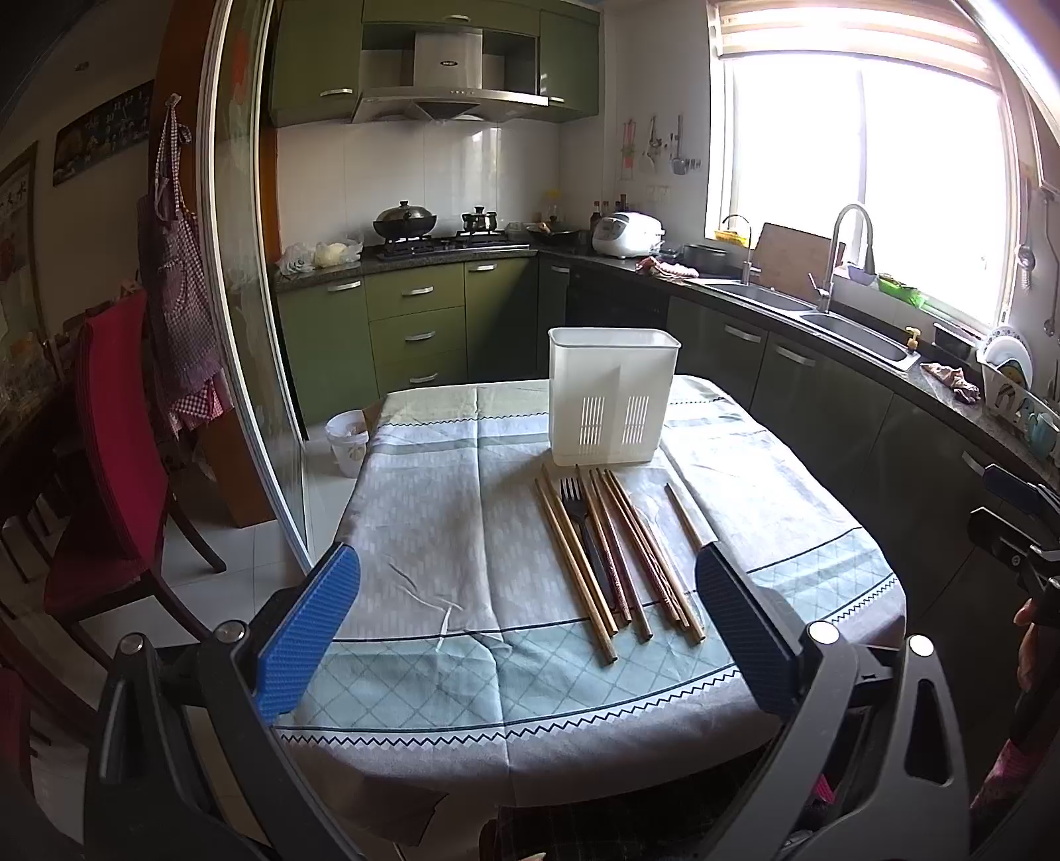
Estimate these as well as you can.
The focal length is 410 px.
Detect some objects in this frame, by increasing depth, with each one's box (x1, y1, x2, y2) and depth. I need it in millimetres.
- wooden chopstick: [598, 470, 682, 625]; 354 mm
- wooden chopstick: [576, 465, 632, 624]; 421 mm
- white trash bin: [549, 327, 680, 466]; 446 mm
- black fork: [560, 477, 615, 611]; 448 mm
- stainless steel sink: [688, 278, 814, 312]; 1231 mm
- wooden cutting board: [752, 223, 830, 303]; 1274 mm
- white trash bin: [325, 410, 369, 478]; 1525 mm
- white rice cooker: [592, 212, 664, 258]; 1604 mm

